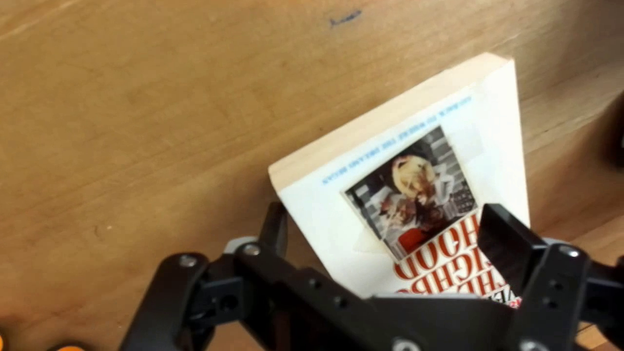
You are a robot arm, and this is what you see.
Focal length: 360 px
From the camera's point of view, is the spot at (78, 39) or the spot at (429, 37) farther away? the spot at (429, 37)
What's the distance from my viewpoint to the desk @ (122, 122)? approx. 156 millimetres
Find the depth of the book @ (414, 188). approx. 166 millimetres
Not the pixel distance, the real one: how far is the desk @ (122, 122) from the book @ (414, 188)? approx. 134 millimetres
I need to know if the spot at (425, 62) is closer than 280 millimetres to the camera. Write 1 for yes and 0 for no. 1
